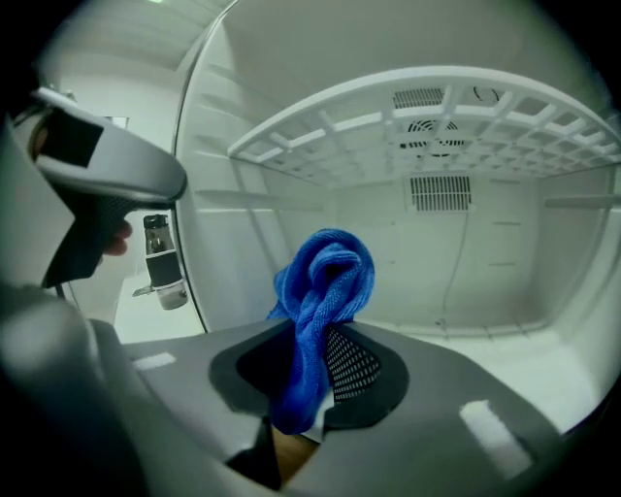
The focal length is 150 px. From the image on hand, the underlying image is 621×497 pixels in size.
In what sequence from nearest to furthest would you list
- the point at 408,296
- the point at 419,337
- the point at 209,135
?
the point at 209,135 → the point at 419,337 → the point at 408,296

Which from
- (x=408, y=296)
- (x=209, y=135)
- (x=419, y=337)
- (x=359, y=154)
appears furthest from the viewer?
(x=408, y=296)

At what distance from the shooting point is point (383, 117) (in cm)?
6.2

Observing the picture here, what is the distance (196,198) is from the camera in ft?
0.250

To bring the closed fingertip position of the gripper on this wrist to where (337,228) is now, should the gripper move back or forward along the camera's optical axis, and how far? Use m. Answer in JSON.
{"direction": "forward", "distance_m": 0.141}

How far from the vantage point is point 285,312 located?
0.101 m

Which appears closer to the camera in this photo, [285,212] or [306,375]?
[306,375]

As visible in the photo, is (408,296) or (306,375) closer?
(306,375)

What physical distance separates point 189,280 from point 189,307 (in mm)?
373

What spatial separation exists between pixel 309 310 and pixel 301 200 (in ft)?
0.418

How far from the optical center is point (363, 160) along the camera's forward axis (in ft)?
0.428

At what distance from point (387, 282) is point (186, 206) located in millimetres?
259

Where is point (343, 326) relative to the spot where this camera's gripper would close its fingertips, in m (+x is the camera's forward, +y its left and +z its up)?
(-0.021, -0.027, 0.001)

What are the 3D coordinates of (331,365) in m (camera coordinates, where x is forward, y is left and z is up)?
(0.087, -0.013, -0.086)

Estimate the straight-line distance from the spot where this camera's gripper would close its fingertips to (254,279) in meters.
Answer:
0.049

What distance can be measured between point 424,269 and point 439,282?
33 mm

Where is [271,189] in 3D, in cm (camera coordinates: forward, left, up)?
(13.1, 3.9, 5.2)

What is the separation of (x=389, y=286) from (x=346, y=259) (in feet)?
0.565

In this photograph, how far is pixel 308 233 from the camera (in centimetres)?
18.6

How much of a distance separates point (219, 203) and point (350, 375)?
13.7 centimetres

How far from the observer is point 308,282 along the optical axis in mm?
98

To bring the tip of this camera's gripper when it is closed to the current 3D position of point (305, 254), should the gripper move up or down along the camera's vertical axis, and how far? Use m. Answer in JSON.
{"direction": "up", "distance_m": 0.047}

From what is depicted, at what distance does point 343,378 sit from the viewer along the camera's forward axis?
0.072m

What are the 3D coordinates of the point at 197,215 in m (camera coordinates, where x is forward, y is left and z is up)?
(0.077, 0.072, 0.019)

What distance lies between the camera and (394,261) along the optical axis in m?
0.208

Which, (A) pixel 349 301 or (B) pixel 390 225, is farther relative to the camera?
(B) pixel 390 225

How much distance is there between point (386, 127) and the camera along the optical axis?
0.071 m
